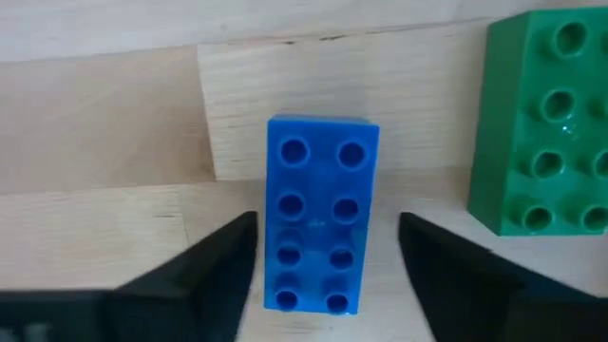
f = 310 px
Q: An arrow drawn on the photo from the blue block seen at (321, 190) to the green block seen at (545, 123) points which way horizontally, left or right?
A: right
Q: Someone faces the lens and wants the blue block seen at (321, 190). Starting from the green block seen at (545, 123), which way should they reach, their left or right?
A: right
